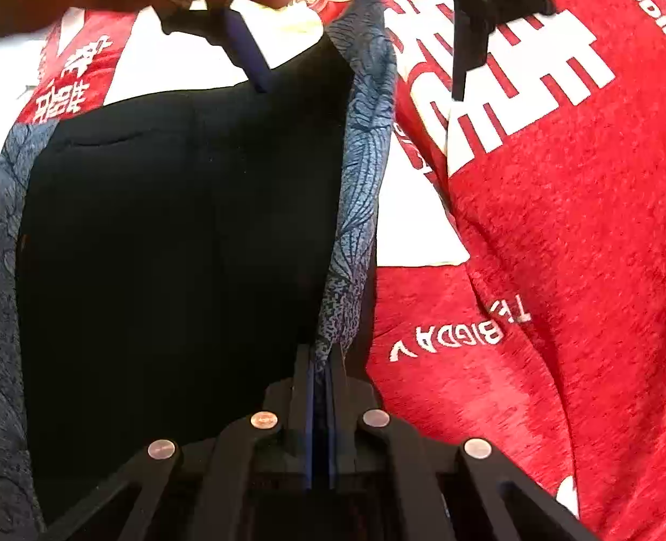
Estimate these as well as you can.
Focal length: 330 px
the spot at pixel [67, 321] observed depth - 0.12 metres
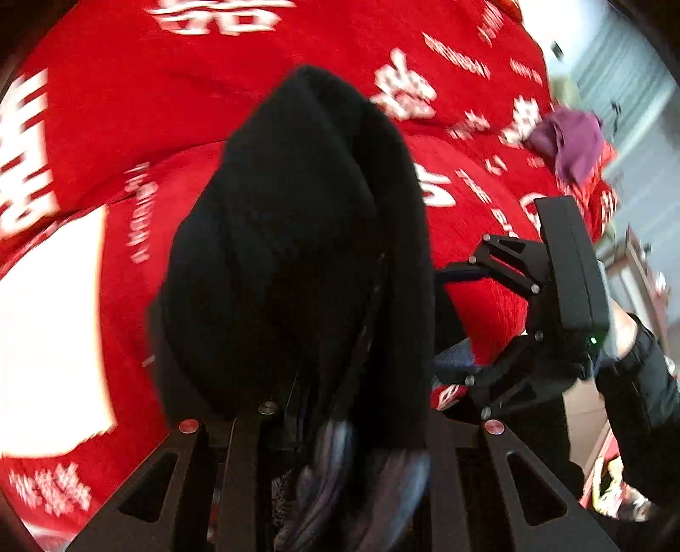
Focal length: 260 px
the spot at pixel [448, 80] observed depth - 0.44 metres
